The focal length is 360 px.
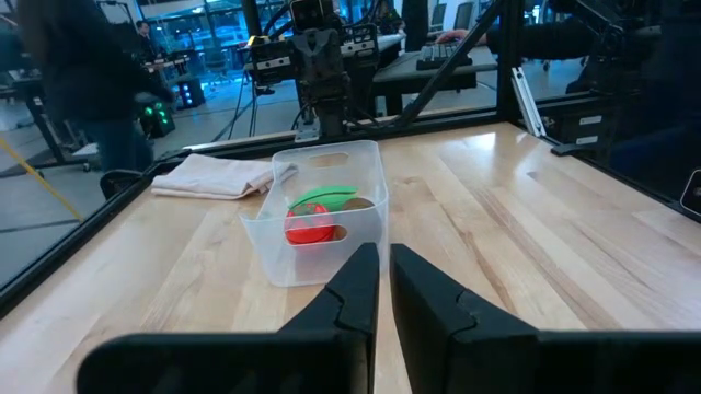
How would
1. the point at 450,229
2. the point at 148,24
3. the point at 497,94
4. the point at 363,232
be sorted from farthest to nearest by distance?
1. the point at 148,24
2. the point at 497,94
3. the point at 450,229
4. the point at 363,232

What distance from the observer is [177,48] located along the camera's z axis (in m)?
4.21

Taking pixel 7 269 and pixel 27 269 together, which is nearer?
pixel 27 269

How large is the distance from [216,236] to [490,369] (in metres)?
0.46

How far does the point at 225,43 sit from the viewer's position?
4.29 metres

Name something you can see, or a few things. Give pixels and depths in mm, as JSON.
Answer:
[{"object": "tupperware", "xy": [263, 250], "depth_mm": 340}]

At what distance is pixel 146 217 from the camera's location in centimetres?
54.5

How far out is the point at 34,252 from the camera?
7.601ft

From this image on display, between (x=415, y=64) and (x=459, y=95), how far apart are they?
0.620 feet

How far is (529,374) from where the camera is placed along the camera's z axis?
0.124 ft

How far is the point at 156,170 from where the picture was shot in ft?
2.33

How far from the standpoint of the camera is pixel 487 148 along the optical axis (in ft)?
2.03

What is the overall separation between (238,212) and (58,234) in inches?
108.43

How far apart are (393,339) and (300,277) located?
11.9cm

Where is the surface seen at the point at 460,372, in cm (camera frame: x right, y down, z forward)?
(1.7, 2.7, 5.5)

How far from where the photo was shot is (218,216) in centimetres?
51.7

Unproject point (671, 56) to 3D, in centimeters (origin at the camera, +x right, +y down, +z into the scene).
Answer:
(56.8, -25.8, 62.7)
